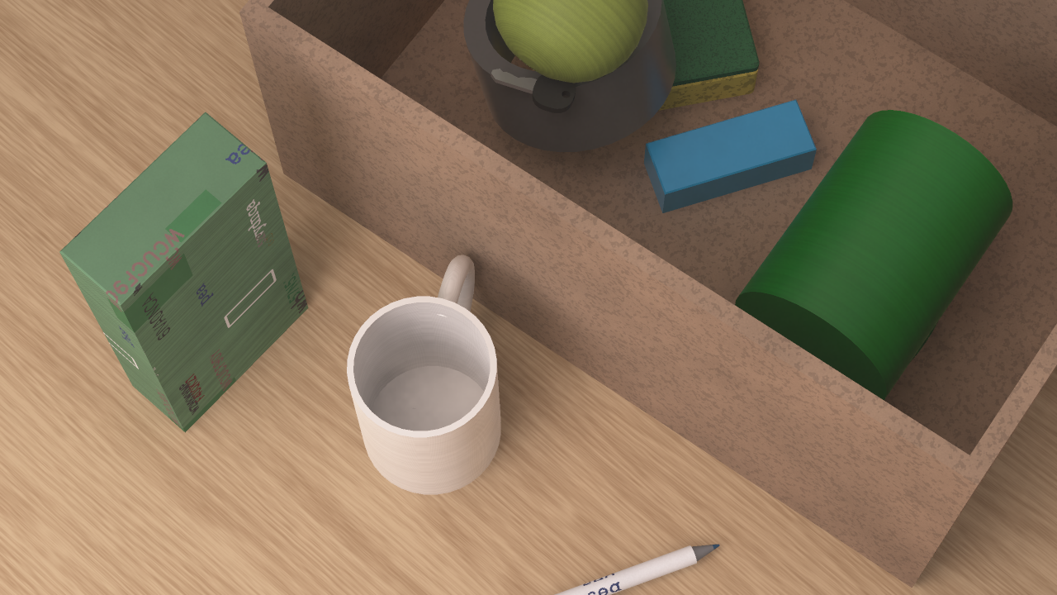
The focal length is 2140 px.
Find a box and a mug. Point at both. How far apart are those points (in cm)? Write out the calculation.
Box: at (191, 271), depth ≈ 93.4 cm
Mug: at (881, 248), depth ≈ 96.8 cm
Offset in the image plane ≈ 30.6 cm
Depth offset = 96.8 - 93.4 = 3.4 cm
Total distance = √(offset in the image plane² + depth offset²) = √(30.6² + 3.4²) = 30.8 cm
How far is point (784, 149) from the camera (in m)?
1.081
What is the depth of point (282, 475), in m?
1.049
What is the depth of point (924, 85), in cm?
112.2
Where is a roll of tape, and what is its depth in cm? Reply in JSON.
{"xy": [594, 101], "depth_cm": 102.0}
